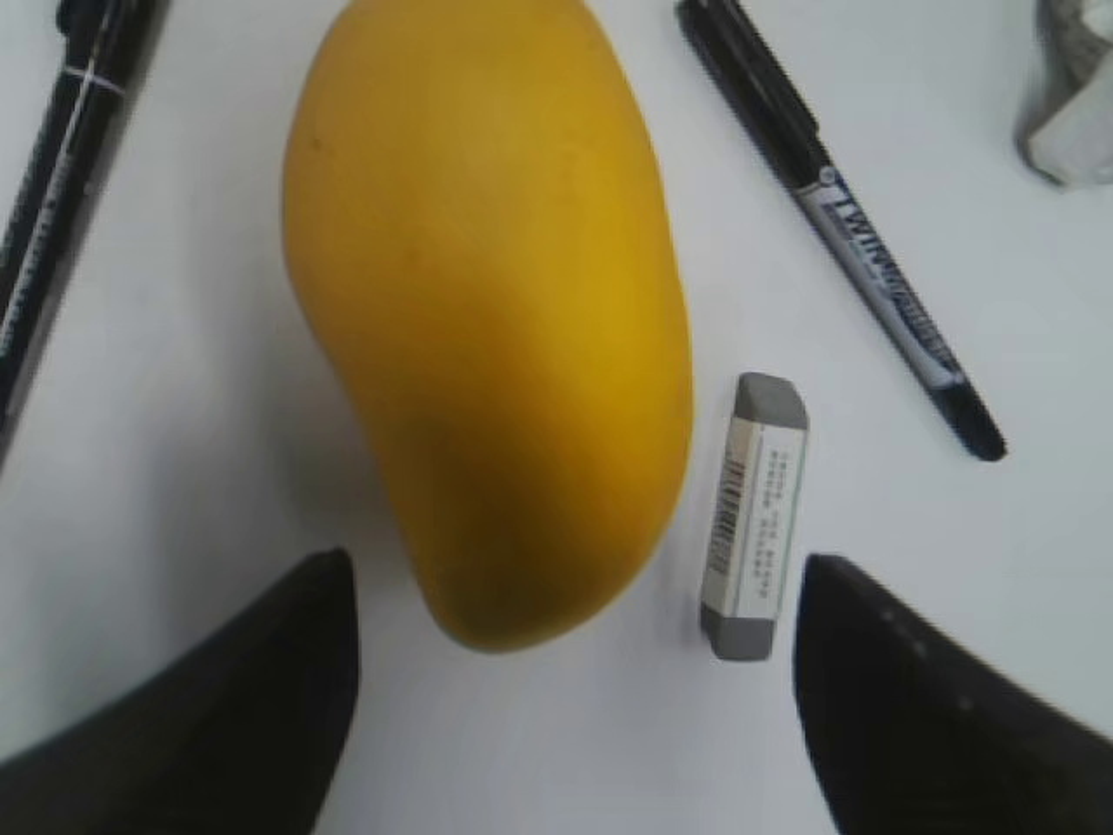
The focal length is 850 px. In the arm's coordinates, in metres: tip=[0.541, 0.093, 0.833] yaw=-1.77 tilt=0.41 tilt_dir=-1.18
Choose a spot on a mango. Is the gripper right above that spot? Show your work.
Mango: pixel (480, 260)
Where the gripper would land: (556, 592)
Gap right in the image: about -0.012 m
Gap up in the image: about 0.050 m
Image right, in the arm's axes = (cos(yaw), sin(yaw)) = (cos(-1.77), sin(-1.77)) = (-0.198, -0.980)
Image up, in the arm's axes = (-sin(yaw), cos(yaw)) = (0.980, -0.198)
Move = gap right * image right + gap up * image up = -0.012 * (-0.198, -0.980) + 0.050 * (0.980, -0.198) = (0.051, 0.002) m
Target = tip + move = (0.541, 0.093) + (0.051, 0.002) = (0.592, 0.095) m
Distance to move = sqrt(0.051^2 + 0.002^2) = 0.051 m
Lined up (within 0.02 m)? 0.051 >= 0.02, so no
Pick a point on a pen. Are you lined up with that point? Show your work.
Pen: pixel (739, 61)
Where the gripper would land: (556, 592)
Gap right in the image: about 0.056 m
Gap up in the image: about 0.090 m
Image right, in the arm's axes = (cos(yaw), sin(yaw)) = (cos(-1.77), sin(-1.77)) = (-0.198, -0.980)
Image up, in the arm's axes = (-sin(yaw), cos(yaw)) = (0.980, -0.198)
Move = gap right * image right + gap up * image up = 0.056 * (-0.198, -0.980) + 0.090 * (0.980, -0.198) = (0.077, -0.073) m
Target = tip + move = (0.541, 0.093) + (0.077, -0.073) = (0.618, 0.020) m
Distance to move = sqrt(0.077^2 + (-0.073)^2) = 0.106 m
Lined up (within 0.02 m)? 0.106 >= 0.02, so no
